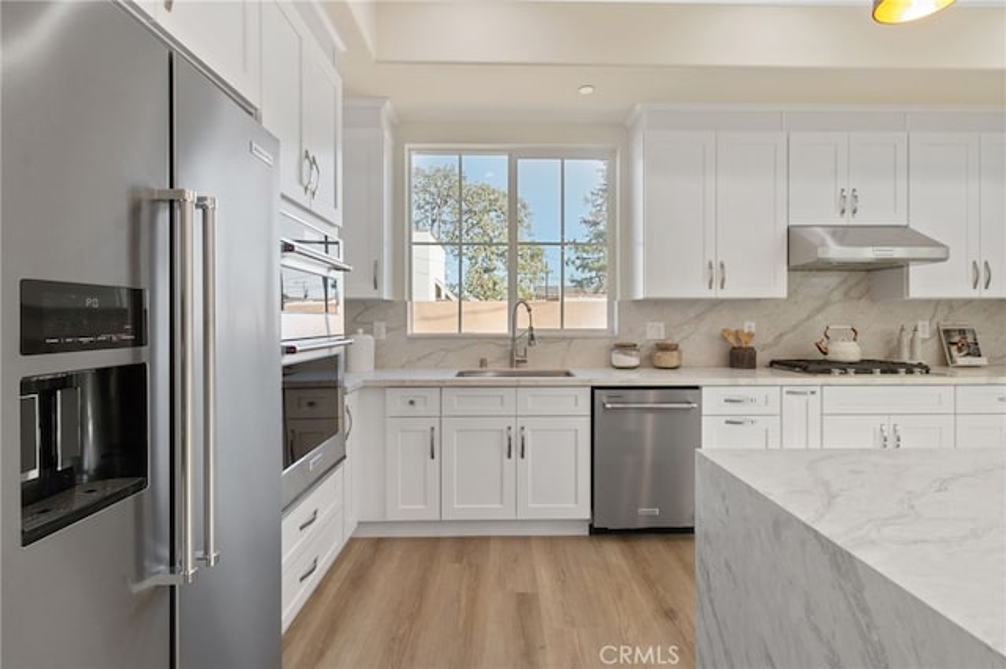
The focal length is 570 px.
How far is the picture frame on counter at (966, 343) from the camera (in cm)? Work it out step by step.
Edges: (940, 325), (987, 364)
Actual size ≈ 38.8 cm
Size in pixels = √((987 - 940)² + (364 - 325)²) = 61 px
Depth = focal length · actual size / size in pixels = 570 · 38.8 / 61 = 362.6 cm
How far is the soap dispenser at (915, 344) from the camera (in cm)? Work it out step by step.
Edges: (917, 322), (917, 362)
Actual size ≈ 25.6 cm
Size in pixels = 362 - 322 = 40 px
Depth = focal length · actual size / size in pixels = 570 · 25.6 / 40 = 364.8 cm
